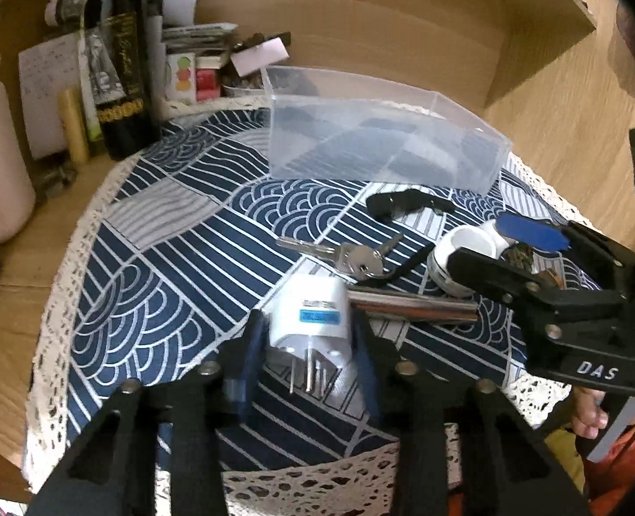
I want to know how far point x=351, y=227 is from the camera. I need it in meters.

0.18 m

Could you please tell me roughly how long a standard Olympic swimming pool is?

50 metres

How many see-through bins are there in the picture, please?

Just one

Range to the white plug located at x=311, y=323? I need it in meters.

0.09 m

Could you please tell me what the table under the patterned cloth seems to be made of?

It seems to be made of wood.

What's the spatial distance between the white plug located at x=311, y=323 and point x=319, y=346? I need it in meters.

0.01 m

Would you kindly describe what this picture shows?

A black gripper is positioned around a white plug on a navy and white patterned cloth with lace edging, with keys, a metallic tube and a clear plastic container nearby.

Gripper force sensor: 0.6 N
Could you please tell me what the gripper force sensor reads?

0.6 N

